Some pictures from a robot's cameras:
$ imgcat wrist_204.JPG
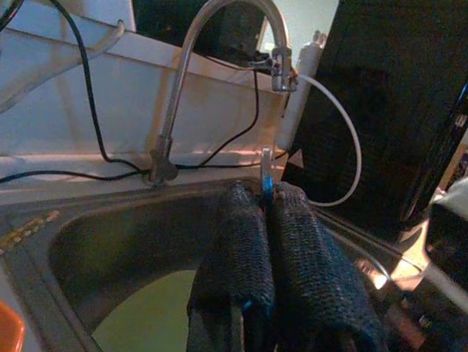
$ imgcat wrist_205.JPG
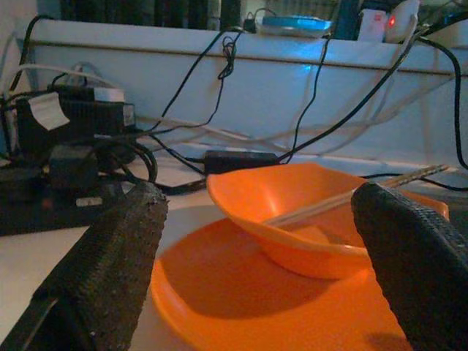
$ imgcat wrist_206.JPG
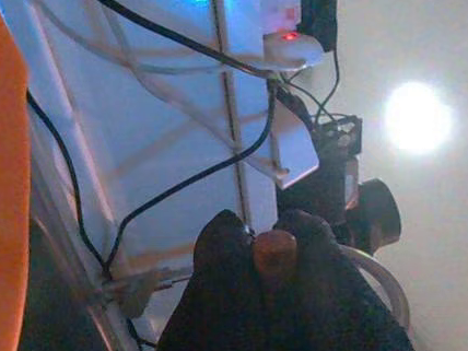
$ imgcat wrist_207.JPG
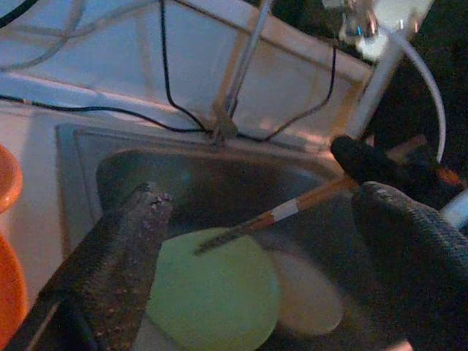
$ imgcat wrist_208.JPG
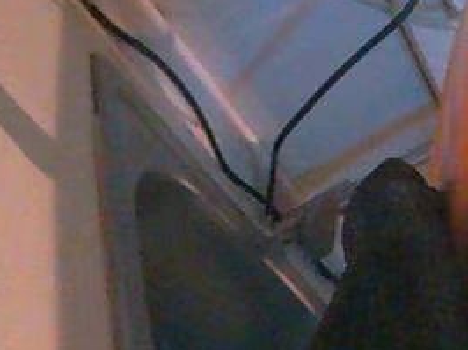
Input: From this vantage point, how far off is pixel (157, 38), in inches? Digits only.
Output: 22.1
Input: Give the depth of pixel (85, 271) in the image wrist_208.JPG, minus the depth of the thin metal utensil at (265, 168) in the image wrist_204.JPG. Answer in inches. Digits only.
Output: 8.5
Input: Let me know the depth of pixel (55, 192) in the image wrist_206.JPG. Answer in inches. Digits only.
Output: 16.8
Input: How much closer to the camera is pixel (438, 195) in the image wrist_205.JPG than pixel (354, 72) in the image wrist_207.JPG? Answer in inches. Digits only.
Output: 6.1
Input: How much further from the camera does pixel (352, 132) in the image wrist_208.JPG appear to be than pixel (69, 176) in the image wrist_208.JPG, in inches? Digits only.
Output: 12.1
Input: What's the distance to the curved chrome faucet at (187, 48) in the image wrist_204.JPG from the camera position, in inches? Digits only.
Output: 19.3
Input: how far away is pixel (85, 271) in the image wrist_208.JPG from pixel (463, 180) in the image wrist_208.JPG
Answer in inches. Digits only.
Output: 10.1
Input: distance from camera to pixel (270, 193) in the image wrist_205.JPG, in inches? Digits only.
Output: 12.9
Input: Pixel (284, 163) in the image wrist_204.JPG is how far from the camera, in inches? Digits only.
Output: 29.7
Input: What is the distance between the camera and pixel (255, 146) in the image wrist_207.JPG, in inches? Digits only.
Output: 24.0
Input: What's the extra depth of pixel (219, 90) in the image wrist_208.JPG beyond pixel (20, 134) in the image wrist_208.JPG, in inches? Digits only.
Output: 10.8
